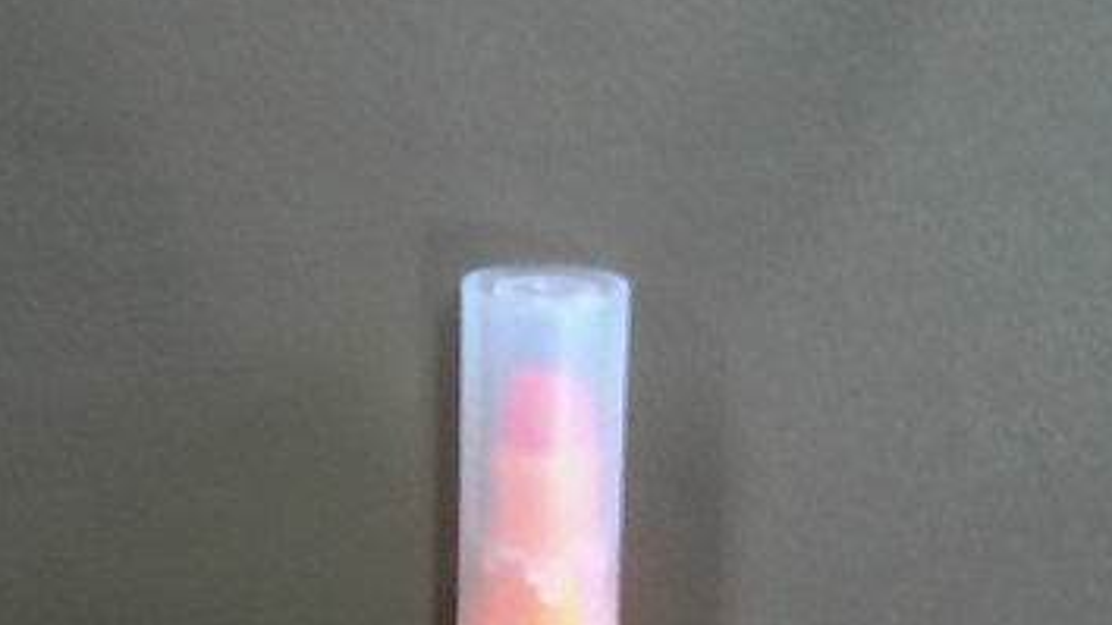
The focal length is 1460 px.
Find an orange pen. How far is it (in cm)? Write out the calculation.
Location: (541, 331)
Endpoints: (460, 597), (617, 600)
Size in the image = √((617 − 460)² + (600 − 597)²) = 157 px
True size ≈ 1.5 cm
Depth = focal length × true size / size in the image = 1460 × 1.5 / 157 = 13.9 cm
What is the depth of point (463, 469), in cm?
13.9
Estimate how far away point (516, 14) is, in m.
0.139
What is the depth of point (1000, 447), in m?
0.144
